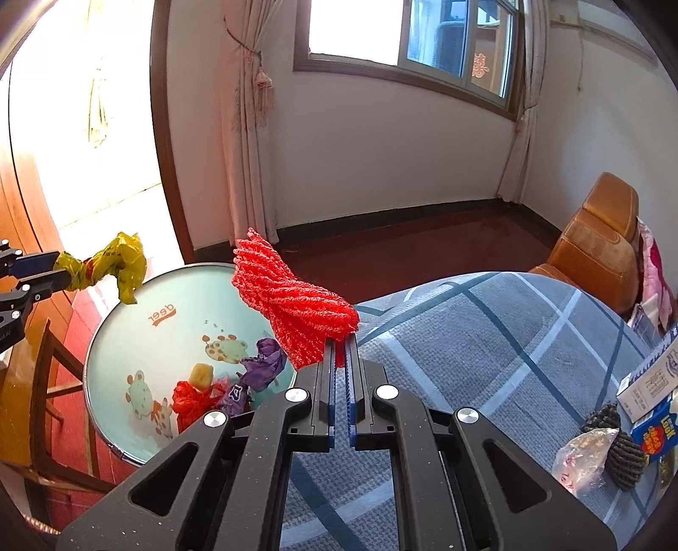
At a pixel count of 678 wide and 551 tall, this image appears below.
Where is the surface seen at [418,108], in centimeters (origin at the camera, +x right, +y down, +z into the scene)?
(44.9, -92.5, 115.6)

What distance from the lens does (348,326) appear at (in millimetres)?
118

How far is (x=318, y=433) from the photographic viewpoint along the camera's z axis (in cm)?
6.5

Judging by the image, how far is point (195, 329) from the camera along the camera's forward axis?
312 millimetres

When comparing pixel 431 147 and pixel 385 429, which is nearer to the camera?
pixel 385 429

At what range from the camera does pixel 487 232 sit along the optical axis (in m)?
1.715

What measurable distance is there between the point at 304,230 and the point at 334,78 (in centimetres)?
77.4

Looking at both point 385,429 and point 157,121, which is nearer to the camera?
point 385,429

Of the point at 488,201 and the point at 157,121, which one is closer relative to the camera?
the point at 157,121

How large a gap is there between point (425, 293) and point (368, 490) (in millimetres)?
189

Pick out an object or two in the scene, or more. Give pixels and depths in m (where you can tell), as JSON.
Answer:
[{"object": "blue checked cloth", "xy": [487, 339], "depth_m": 0.201}, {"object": "yellow bag", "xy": [115, 263], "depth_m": 0.146}, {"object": "clear plastic bag", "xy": [589, 458]}, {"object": "dark net", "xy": [623, 449]}, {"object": "red foam net", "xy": [293, 305]}, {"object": "wooden chair", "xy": [51, 382]}]

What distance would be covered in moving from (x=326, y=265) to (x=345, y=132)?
2.148 ft

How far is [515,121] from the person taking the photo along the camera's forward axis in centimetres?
150.2

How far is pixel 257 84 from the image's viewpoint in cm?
67.8

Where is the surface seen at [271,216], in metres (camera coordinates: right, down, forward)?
(-0.269, -0.256, 1.053)

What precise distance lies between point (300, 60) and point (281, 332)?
110.7 cm

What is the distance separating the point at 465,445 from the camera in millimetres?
53

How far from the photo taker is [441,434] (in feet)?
0.210
